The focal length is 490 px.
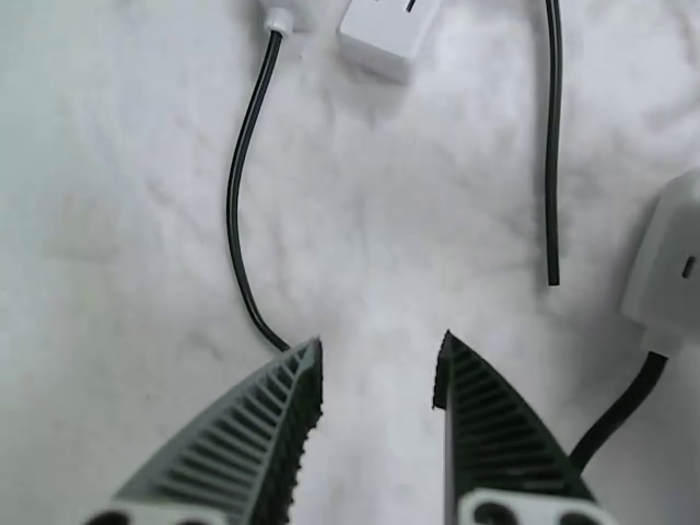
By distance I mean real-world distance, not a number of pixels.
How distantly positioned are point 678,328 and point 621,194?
48mm

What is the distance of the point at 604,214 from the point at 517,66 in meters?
0.06

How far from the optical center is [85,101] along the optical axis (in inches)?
8.04

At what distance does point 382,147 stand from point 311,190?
0.101 ft

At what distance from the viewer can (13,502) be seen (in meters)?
0.19

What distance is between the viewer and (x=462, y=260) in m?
0.17

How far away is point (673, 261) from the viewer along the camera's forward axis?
14.4 cm

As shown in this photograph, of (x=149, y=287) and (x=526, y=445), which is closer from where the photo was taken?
(x=526, y=445)

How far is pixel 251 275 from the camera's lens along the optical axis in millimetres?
185

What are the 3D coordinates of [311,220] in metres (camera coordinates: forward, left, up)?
(0.183, 0.015, 0.016)

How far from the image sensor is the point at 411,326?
17.4cm

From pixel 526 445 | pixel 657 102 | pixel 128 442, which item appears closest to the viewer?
pixel 526 445

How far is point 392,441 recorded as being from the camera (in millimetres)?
171

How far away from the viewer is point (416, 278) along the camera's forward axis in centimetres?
17.5

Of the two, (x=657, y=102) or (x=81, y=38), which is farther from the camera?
(x=81, y=38)

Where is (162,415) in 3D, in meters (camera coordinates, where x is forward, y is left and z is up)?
(0.186, 0.071, -0.057)

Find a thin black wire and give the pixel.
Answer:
(232, 209)

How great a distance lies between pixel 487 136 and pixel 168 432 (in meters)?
0.16
